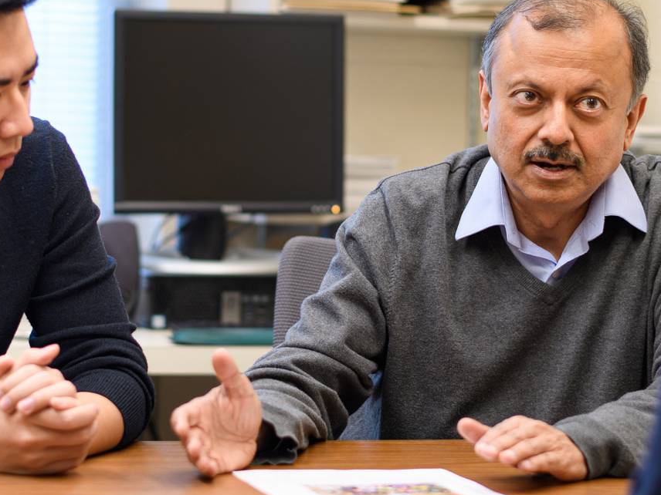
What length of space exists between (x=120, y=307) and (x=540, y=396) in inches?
21.8

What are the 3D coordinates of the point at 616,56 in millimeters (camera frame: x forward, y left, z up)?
(1825, -376, 251)

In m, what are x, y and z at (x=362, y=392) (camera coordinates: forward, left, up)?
(1.79, -0.04, -0.18)

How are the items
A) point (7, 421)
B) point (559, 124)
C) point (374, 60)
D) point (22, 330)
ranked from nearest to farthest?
1. point (7, 421)
2. point (559, 124)
3. point (22, 330)
4. point (374, 60)

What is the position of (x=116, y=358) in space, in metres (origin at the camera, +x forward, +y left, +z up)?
(1.70, 0.26, -0.13)

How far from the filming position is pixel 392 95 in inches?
138

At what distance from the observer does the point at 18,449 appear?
139cm

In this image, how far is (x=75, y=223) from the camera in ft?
5.85

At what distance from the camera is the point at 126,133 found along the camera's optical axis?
2.96 m

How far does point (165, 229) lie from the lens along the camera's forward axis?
3.34m

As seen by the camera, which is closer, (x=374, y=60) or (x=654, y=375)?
(x=654, y=375)

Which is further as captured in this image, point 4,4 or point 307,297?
point 307,297

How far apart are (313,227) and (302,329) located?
150 cm

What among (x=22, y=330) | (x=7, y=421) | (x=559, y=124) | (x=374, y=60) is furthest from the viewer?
(x=374, y=60)

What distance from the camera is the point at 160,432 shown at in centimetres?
317

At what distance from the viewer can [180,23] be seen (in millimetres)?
2975

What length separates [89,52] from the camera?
339 cm

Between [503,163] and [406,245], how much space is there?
0.17 m

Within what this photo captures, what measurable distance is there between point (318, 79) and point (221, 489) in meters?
1.79

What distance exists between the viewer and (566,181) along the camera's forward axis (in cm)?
179

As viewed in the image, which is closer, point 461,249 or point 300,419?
point 300,419

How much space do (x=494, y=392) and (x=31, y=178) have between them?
2.15 ft

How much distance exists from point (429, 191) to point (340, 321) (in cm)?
25
